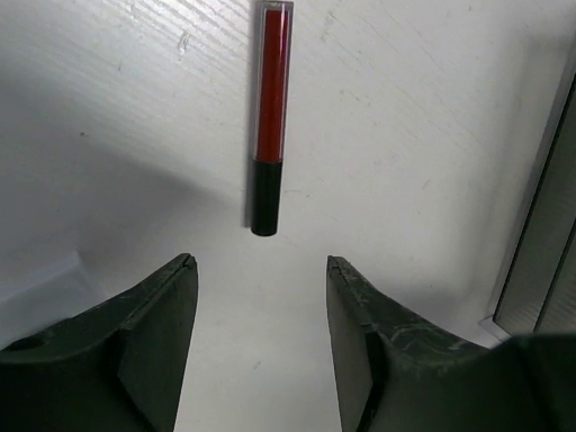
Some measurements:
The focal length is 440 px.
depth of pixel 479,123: 10.5 inches.
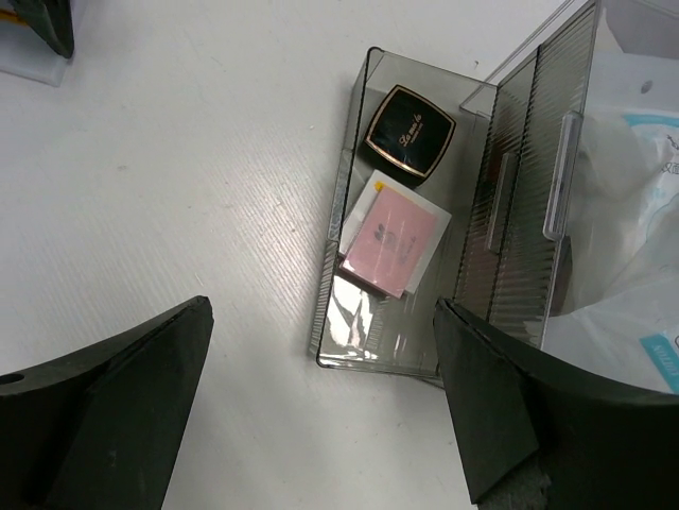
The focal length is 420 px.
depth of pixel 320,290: 13.3 inches.
